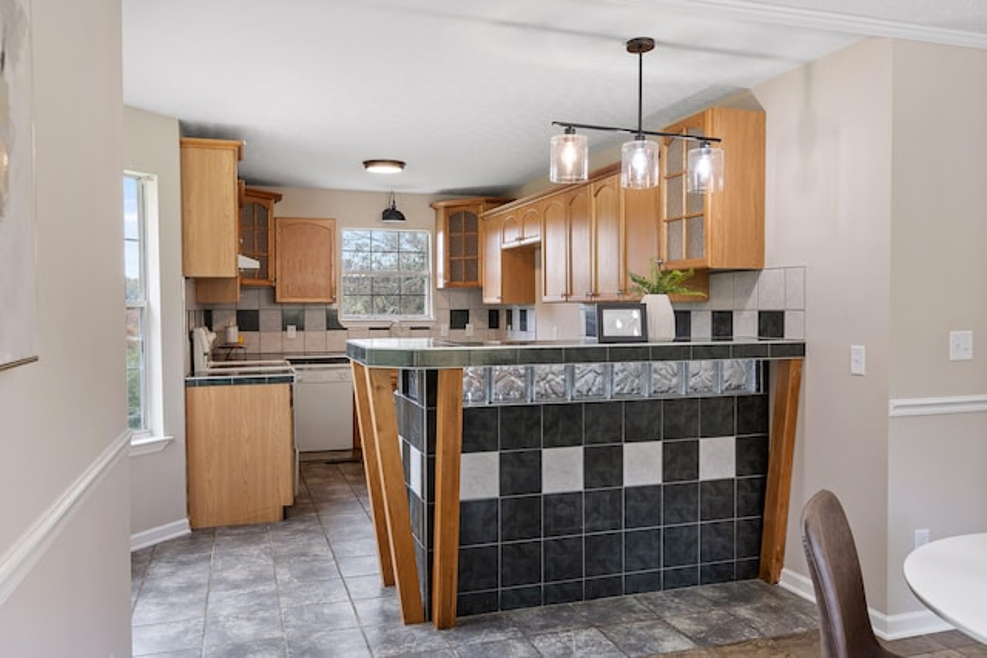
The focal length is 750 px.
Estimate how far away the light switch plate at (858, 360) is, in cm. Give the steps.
Edges: (857, 344), (857, 376)
Real span ≈ 13.0 cm
Span in pixels = 376 - 344 = 32 px
Distance = focal length * real span / span in pixels = 750 * 13.0 / 32 = 304.7 cm
